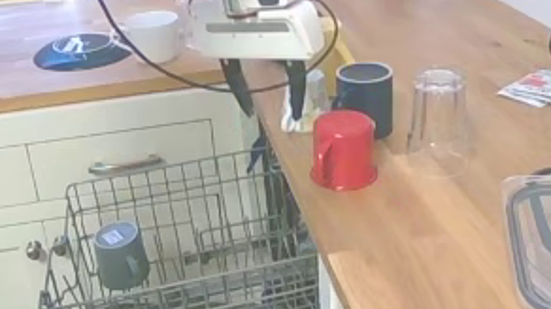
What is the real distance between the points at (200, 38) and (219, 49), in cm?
3.4
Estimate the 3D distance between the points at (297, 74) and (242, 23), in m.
0.102
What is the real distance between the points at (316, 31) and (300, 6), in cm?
3.9
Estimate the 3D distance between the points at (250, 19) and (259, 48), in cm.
4.1
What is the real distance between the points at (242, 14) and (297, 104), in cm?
14.9
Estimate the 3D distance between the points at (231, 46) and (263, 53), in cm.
5.3
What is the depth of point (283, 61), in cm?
100.2
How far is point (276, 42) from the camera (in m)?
0.985
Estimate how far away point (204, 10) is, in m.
1.027
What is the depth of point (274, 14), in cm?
95.4
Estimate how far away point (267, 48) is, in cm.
99.8
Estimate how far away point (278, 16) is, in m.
0.954
